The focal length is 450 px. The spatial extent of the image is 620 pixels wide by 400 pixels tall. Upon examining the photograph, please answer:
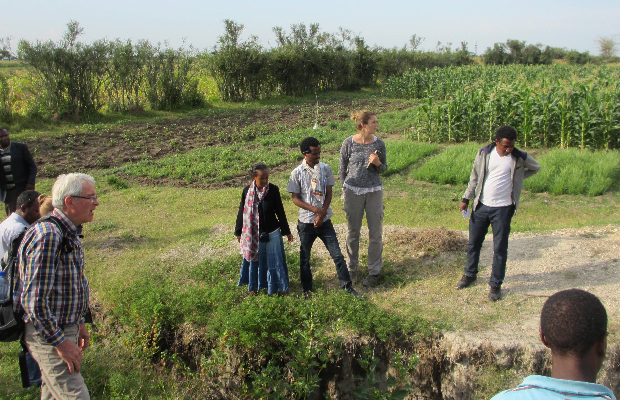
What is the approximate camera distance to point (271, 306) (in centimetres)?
460

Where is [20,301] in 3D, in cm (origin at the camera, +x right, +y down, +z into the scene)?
(-174, 61, 267)

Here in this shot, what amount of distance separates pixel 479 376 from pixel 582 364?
8.02ft

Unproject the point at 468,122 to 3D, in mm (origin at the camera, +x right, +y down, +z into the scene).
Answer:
(4726, -2298, 13411)

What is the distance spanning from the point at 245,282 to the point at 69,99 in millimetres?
15242

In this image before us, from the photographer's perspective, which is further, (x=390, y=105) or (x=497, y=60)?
(x=497, y=60)

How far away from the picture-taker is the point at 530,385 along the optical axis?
1.63m

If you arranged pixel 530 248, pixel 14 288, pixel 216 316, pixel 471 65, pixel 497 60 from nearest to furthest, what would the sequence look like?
pixel 14 288, pixel 216 316, pixel 530 248, pixel 471 65, pixel 497 60

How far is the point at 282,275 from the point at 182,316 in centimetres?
119

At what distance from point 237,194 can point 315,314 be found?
575 cm

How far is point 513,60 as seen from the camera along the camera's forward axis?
51.7 m

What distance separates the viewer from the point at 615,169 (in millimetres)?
9544

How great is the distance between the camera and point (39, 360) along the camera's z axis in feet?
9.01

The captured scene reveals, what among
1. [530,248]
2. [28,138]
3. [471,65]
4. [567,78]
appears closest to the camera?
[530,248]

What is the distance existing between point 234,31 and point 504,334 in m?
22.6

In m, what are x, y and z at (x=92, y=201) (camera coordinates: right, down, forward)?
(-1.42, 0.01, 2.89)

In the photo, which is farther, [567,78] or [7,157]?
[567,78]

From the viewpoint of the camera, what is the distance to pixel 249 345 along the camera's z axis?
4288 mm

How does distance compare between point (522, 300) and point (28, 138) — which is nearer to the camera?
point (522, 300)

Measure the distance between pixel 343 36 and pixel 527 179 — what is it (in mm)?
25736

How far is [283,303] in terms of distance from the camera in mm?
4723

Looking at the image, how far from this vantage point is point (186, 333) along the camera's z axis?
474 centimetres

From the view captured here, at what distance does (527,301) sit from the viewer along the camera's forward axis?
16.0ft
